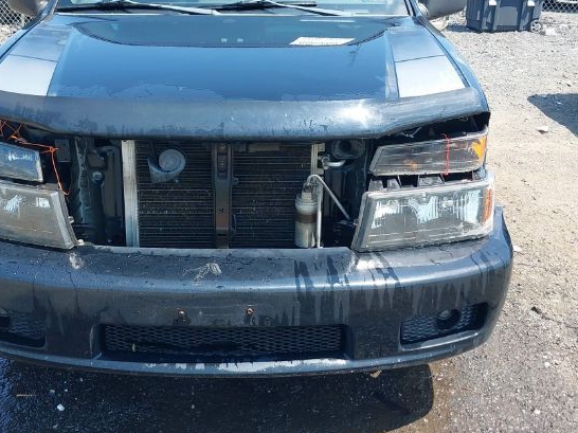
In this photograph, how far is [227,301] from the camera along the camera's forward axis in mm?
2147

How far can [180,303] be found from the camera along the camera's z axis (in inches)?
84.4

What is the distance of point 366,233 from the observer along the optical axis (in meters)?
2.27

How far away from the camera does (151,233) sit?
2.40m

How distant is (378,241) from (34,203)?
1097 mm

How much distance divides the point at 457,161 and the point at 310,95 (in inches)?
21.0

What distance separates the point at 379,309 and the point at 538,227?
251 centimetres

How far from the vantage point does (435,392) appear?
2.91 metres

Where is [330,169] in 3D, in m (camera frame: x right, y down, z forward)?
(0.14, -0.16, 2.40)

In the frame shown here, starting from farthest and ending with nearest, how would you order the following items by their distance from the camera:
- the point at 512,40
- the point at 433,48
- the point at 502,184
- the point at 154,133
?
the point at 512,40 > the point at 502,184 > the point at 433,48 > the point at 154,133

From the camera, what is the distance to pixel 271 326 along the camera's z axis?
2195 mm

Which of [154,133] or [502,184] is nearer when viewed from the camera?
[154,133]

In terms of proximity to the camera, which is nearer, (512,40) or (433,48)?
(433,48)

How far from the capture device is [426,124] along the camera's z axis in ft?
7.43

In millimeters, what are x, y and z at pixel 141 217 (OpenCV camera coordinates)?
(-496, 3, 2380)

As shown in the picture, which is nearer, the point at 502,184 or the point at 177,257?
the point at 177,257

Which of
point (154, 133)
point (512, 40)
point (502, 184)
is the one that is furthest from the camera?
point (512, 40)

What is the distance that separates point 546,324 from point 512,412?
2.36ft

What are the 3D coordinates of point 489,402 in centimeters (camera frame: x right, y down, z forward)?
(78, 72, 285)

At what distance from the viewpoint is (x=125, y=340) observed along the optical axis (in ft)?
7.50

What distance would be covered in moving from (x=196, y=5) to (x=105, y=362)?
5.88 feet

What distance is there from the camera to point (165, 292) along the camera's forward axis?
2.13 meters

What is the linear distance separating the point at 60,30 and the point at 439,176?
167cm
